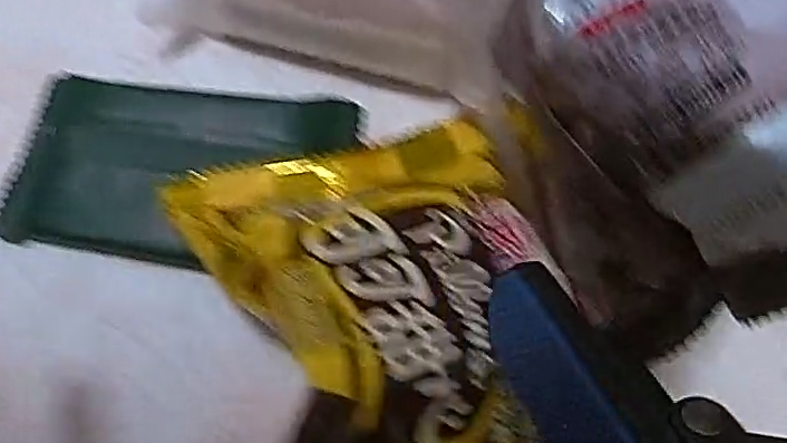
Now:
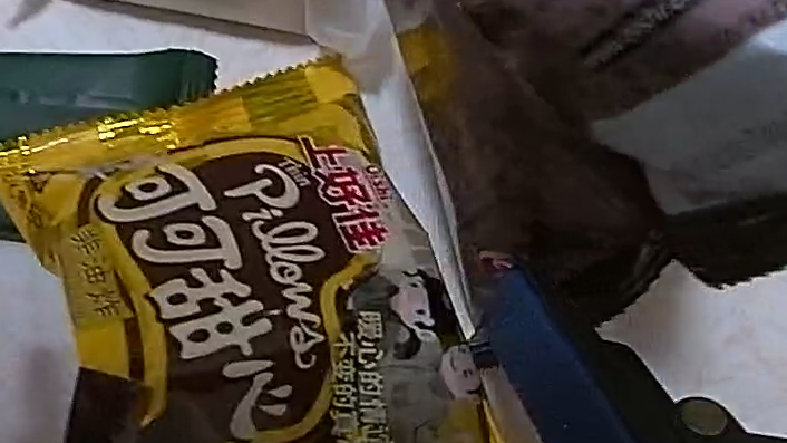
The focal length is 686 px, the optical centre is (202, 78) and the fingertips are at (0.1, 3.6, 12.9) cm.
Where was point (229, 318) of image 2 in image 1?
[426, 345]
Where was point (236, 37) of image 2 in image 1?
[380, 89]
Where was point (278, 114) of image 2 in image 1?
[427, 163]
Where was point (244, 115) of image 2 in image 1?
[397, 163]
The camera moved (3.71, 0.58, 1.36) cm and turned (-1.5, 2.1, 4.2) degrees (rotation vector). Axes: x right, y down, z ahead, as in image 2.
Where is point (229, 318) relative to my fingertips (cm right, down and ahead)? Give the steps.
Match in image 1: (426, 345)
Lens distortion: too large to triangulate
Depth ≈ 11.0 cm
Right of the camera ≈ 0.5 cm
Down from the camera ≈ 4.0 cm
Offset = (right, down, depth) - fingertips = (0.5, 4.0, 11.0) - (0.1, 3.6, 12.9) = (0.4, 0.4, -1.9) cm
Is that point where the fingertips would close? yes
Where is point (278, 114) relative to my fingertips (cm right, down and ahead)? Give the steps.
Match in image 1: (427, 163)
Lens distortion: too large to triangulate
Depth ≈ 14.5 cm
Right of the camera = (x - centre x) · depth / focal length = (278 - 202) · 14.5 / 686 = 1.6 cm
Down from the camera = (y - centre y) · depth / focal length = (114 - 78) · 14.5 / 686 = 0.8 cm
Offset = (right, down, depth) - fingertips = (1.6, 0.8, 14.5) - (0.1, 3.6, 12.9) = (1.5, -2.8, 1.6) cm
Is that point where the fingertips would close? no
